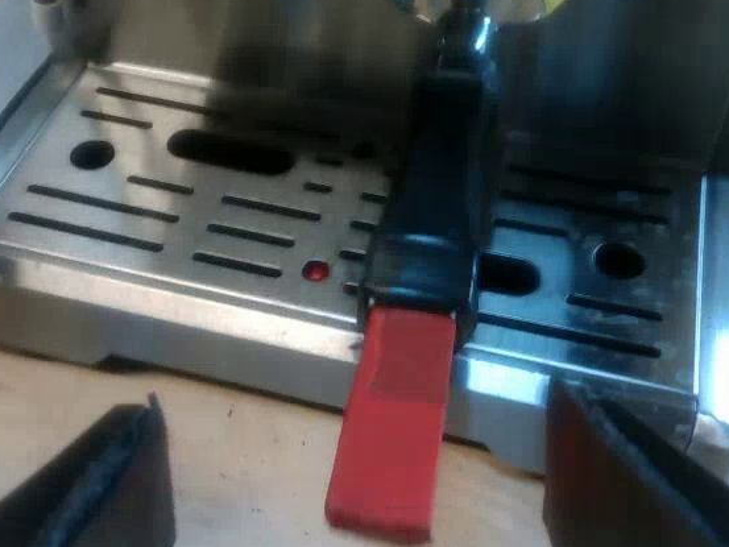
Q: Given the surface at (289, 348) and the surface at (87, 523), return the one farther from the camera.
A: surface at (289, 348)
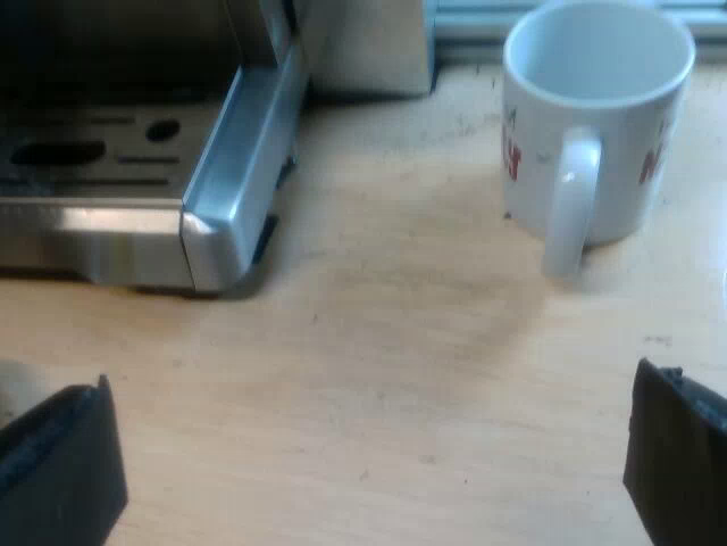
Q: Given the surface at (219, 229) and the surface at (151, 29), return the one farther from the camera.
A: surface at (151, 29)
